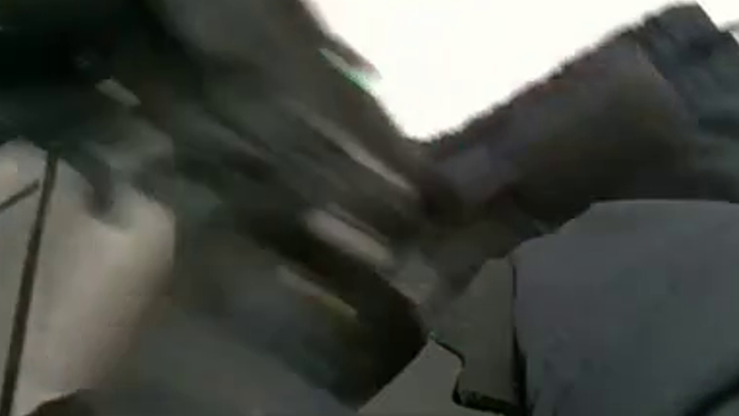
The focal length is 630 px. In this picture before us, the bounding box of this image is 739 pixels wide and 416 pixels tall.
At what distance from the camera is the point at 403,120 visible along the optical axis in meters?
0.398

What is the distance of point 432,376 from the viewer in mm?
66

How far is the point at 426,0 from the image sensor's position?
0.433 m

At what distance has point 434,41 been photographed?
41.1 cm

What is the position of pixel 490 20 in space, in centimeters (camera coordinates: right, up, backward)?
(7.7, 12.0, -39.0)

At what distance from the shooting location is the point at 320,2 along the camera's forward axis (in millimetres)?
501

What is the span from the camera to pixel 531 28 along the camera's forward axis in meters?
0.369

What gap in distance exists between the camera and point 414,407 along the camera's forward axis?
0.197 ft

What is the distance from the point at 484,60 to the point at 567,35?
0.053m

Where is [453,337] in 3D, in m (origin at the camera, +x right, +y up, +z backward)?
(0.010, -0.015, -0.075)

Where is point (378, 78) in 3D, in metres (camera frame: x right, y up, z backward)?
(0.007, 0.089, -0.429)

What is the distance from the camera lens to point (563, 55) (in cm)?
34.7

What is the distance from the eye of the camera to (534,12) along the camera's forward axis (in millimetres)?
372
